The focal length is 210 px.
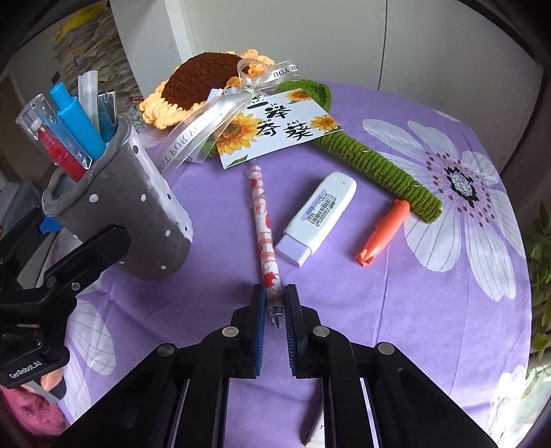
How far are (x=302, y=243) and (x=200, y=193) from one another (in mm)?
104

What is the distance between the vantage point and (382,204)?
0.156 m

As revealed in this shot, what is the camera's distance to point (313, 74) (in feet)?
1.460

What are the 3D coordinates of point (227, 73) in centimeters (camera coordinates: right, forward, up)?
(-5.9, 21.0, 20.7)

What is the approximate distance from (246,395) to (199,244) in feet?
0.358

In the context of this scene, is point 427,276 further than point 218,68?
No

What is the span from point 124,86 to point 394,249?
3.522 feet

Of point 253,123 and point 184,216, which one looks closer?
point 184,216

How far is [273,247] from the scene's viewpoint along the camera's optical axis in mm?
144

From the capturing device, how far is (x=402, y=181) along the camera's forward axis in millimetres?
142

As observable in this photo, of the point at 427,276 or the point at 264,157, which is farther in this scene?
the point at 264,157

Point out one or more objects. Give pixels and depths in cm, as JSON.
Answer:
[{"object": "pen", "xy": [263, 227], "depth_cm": 14.8}]

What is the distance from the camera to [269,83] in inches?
8.03

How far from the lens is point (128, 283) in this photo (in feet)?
0.454

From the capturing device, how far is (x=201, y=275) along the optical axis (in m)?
0.139

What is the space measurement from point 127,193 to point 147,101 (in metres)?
0.254

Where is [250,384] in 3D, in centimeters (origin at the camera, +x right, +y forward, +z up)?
(-1.4, 10.1, -8.6)

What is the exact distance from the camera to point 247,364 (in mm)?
66
